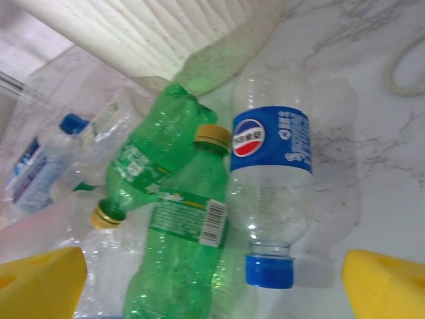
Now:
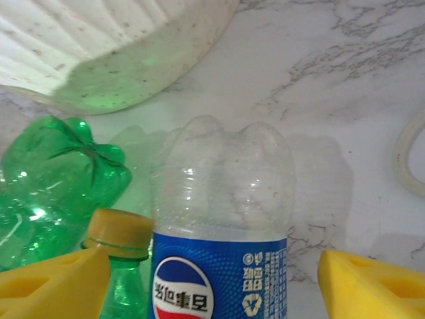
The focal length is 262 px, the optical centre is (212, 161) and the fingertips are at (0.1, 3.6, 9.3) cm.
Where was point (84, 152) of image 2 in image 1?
[193, 100]
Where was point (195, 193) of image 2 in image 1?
[255, 89]
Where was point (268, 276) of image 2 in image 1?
[294, 124]
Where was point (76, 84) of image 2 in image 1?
[187, 70]
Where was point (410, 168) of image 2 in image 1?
[394, 81]
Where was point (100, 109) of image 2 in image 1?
[196, 91]
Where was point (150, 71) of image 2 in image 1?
[226, 60]
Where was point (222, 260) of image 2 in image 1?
[268, 114]
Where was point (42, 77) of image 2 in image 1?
[171, 65]
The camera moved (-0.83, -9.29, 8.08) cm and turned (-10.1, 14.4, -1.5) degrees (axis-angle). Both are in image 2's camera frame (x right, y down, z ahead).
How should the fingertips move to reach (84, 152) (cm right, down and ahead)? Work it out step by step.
Same point in image 1: (193, 100)
Lens distortion: small
Without the rotation = (193, 100) rotated by (10.1, -14.4, 1.5) degrees = (123, 42)
Shift in y = 42 - 152 = -110 px
Pixels from centre = 42 - 161 = -119 px
Depth = (focal length * move down - pixels from centre * move ahead) / shift = (262 * (-9.29) - (-119) * 8.08) / (-110) = (-2433.98 - (-961.52)) / (-110) = -1472.46 / (-110) = 13.4 cm
Right of the camera = (x - centre x) * depth / focal length = (84 - 212) * 13.4 / 262 = -6.5 cm
Down from the camera = (y - centre y) * depth / focal length = (152 - 161) * 13.4 / 262 = -0.5 cm
From the fingertips = (right, down, depth) - fingertips = (-6.5, -0.5, 13.4) - (0.1, 3.6, 9.3) = (-6.6, -4.1, 4.1) cm
Would closing now pinch that exact spot? no
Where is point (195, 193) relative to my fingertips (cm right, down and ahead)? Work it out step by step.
Same point in image 1: (255, 89)
Lens distortion: small
Without the rotation = (255, 89) rotated by (10.1, -14.4, 1.5) degrees = (192, 37)
Shift in y = 37 - 193 = -156 px
Pixels from centre = 37 - 161 = -124 px
Depth = (focal length * move down - pixels from centre * move ahead) / shift = (262 * (-9.29) - (-124) * 8.08) / (-156) = (-2433.98 - (-1001.92)) / (-156) = -1432.06 / (-156) = 9.2 cm
Right of the camera = (x - centre x) * depth / focal length = (195 - 212) * 9.2 / 262 = -0.6 cm
Down from the camera = (y - centre y) * depth / focal length = (193 - 161) * 9.2 / 262 = 1.1 cm
From the fingertips = (right, down, depth) - fingertips = (-0.6, 1.1, 9.2) - (0.1, 3.6, 9.3) = (-0.7, -2.5, -0.1) cm
Would closing now pinch that exact spot? no
